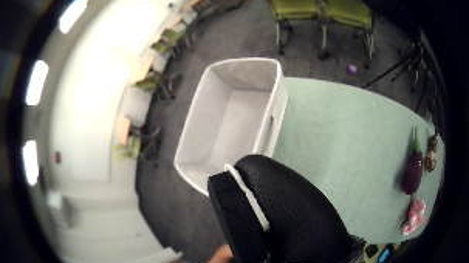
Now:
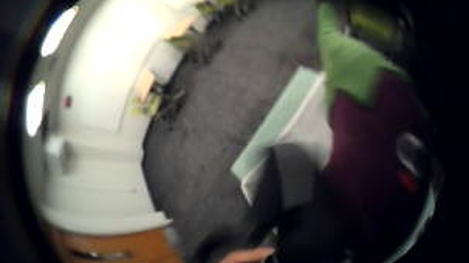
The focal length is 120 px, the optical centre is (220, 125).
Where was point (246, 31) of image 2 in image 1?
[199, 61]
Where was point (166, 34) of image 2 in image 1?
[131, 80]
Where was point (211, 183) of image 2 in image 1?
[203, 203]
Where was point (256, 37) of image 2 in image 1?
[207, 64]
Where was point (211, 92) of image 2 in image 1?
[181, 121]
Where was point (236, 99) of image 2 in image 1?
hidden
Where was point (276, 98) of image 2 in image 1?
hidden
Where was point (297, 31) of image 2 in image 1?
[239, 46]
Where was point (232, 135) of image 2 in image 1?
hidden
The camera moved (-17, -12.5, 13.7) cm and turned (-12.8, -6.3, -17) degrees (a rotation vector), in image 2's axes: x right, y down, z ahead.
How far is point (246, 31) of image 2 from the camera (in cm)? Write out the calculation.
Match in image 1: (199, 61)
Lens distortion: too large to triangulate
Depth: about 153.5 cm
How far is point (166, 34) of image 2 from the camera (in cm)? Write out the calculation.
Match in image 1: (131, 80)
Lens distortion: too large to triangulate
Depth: about 175.4 cm
